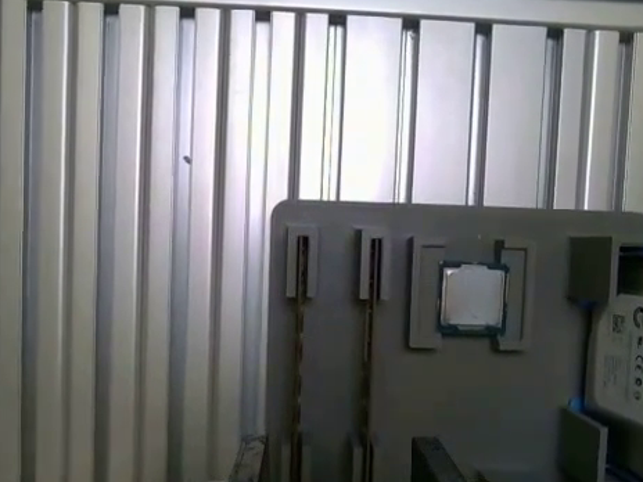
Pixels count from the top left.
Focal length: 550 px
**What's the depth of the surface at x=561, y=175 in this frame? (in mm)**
It's about 305 mm away.

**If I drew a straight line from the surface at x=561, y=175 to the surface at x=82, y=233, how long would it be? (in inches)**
It comes to 10.2 in.

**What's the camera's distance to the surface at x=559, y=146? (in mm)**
That's 305 mm.

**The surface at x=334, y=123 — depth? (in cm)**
Around 29.7 cm.

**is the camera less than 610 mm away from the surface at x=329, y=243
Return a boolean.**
True

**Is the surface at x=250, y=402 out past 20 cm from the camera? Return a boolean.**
True

